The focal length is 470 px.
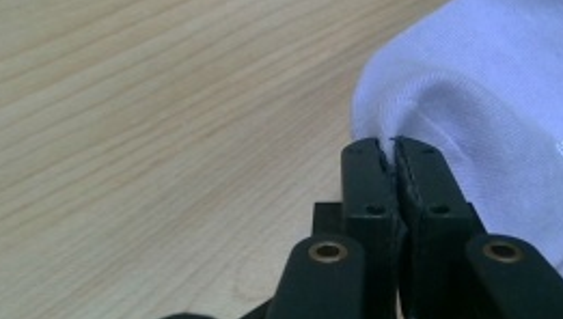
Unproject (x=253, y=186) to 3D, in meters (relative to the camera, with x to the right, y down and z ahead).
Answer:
(-0.009, 0.010, 0.172)

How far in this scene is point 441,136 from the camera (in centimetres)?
10.8

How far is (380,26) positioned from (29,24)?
0.148 metres

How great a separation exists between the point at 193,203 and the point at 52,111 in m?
0.066

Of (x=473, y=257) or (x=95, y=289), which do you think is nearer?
(x=473, y=257)

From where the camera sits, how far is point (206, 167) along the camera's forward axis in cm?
17.5

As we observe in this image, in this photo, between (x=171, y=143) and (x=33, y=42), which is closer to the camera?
(x=171, y=143)

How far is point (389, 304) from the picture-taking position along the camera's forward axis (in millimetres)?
77

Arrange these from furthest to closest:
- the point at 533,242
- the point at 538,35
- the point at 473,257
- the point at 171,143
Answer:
the point at 171,143 > the point at 538,35 > the point at 533,242 > the point at 473,257

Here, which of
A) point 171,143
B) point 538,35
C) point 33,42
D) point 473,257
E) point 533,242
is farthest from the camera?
point 33,42

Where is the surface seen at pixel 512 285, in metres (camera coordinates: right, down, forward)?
(0.031, 0.017, 0.060)

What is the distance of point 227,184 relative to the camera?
0.566ft

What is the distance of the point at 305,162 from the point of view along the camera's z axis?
0.176m

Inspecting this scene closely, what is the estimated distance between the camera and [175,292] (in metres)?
0.156

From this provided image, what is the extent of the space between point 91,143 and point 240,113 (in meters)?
0.055

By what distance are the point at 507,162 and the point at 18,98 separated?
175 mm

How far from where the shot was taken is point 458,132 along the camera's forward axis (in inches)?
4.27

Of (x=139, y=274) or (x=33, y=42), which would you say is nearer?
(x=139, y=274)

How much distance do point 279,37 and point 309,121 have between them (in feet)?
0.143

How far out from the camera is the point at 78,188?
0.172 metres

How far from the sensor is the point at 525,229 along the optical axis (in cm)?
10.4

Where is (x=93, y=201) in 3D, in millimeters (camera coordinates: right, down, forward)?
(-64, 14, 170)

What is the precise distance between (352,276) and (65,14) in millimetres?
190
